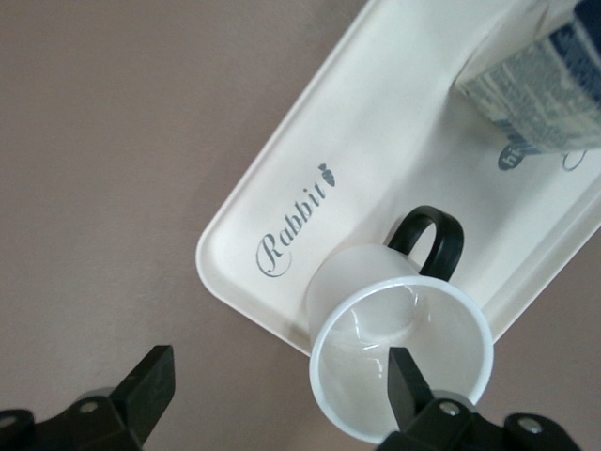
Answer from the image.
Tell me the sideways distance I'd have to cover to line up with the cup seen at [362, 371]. 5.0cm right
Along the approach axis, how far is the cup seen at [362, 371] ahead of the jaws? about 8.1cm
